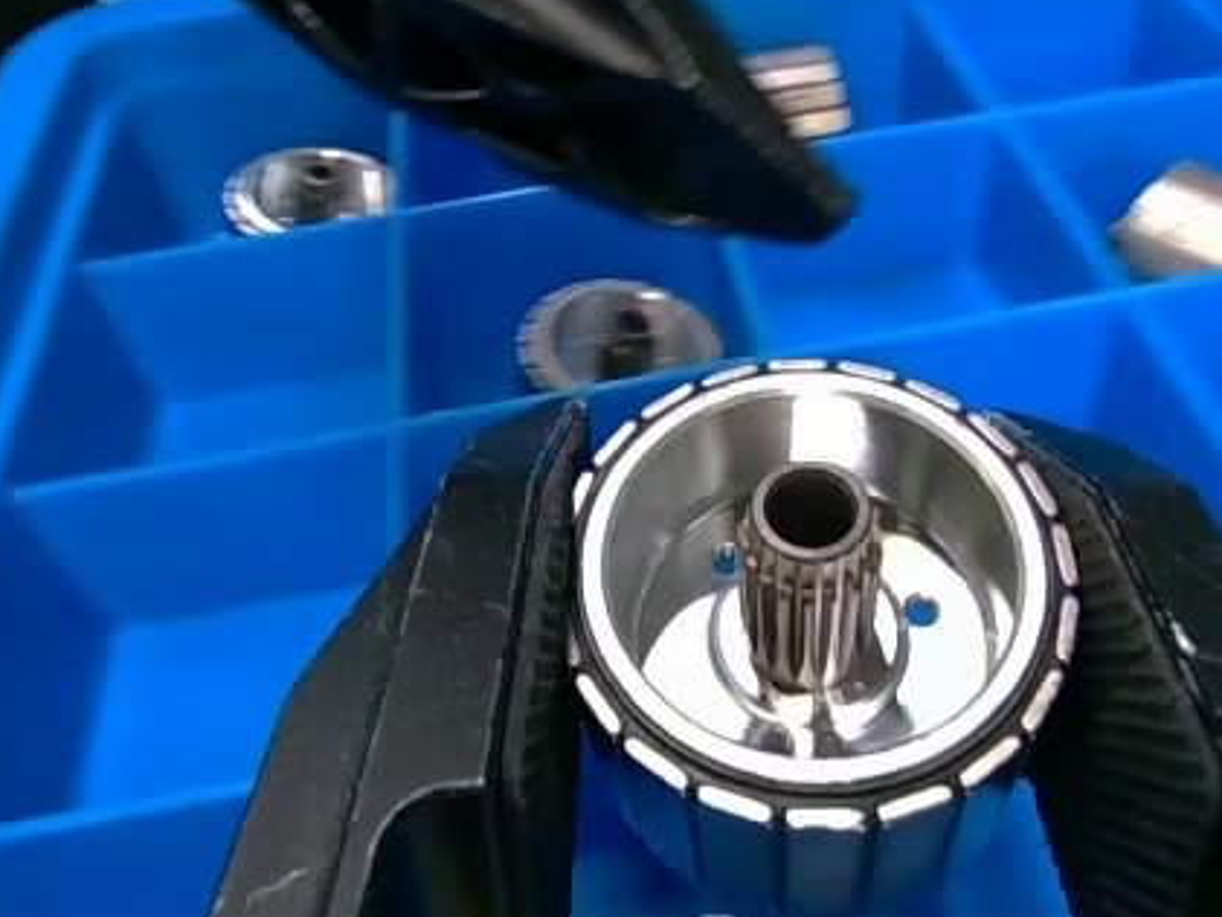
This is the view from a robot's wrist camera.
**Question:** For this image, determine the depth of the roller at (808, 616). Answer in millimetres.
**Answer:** 75 mm

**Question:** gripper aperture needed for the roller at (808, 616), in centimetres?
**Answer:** 3.3 cm

